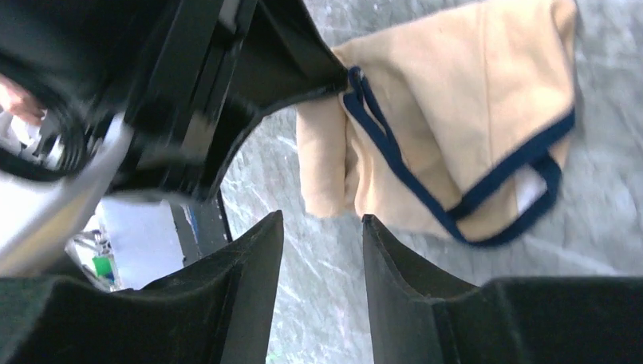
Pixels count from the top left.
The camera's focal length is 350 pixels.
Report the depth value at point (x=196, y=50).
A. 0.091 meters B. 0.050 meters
A.
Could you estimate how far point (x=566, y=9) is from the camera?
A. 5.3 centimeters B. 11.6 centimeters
B.
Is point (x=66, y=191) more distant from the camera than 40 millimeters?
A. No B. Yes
B.
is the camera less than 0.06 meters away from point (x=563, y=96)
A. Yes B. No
B.
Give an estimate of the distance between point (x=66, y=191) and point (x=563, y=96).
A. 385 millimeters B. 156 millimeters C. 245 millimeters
B.
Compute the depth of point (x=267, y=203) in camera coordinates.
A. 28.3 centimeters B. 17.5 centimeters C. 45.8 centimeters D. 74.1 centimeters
A.
